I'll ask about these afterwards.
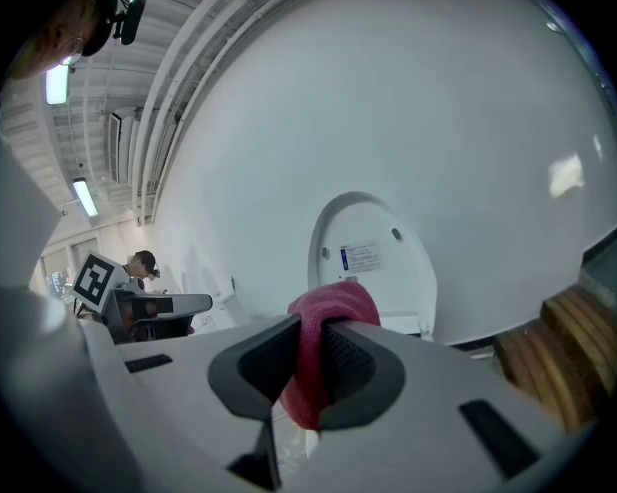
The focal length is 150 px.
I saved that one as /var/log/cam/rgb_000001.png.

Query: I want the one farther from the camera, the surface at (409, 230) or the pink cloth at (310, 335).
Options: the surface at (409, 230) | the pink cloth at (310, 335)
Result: the surface at (409, 230)
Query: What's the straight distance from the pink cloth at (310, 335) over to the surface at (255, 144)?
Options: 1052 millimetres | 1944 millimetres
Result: 1052 millimetres
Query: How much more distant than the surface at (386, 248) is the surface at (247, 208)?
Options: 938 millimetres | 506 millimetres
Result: 506 millimetres
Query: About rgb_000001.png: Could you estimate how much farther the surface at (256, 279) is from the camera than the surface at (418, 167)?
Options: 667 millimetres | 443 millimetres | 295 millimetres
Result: 667 millimetres
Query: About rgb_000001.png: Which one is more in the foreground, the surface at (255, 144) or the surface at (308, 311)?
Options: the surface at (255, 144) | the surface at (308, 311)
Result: the surface at (308, 311)
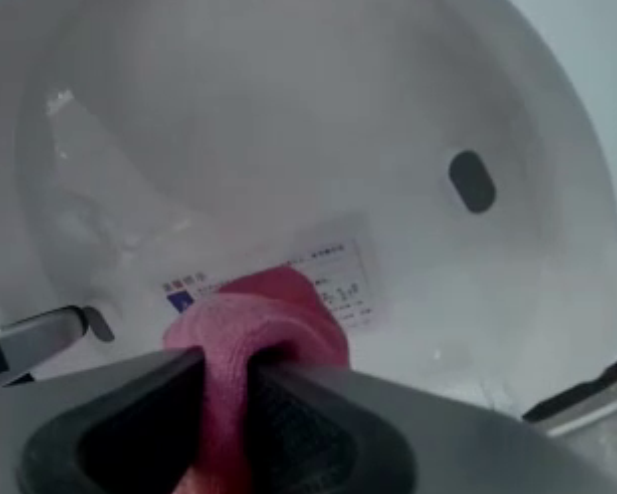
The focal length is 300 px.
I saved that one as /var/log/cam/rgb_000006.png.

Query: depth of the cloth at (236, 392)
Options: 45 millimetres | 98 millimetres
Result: 98 millimetres
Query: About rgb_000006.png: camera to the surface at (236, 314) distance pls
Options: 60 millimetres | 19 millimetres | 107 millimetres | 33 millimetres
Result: 107 millimetres
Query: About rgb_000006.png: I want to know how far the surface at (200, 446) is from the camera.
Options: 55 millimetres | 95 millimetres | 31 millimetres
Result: 95 millimetres
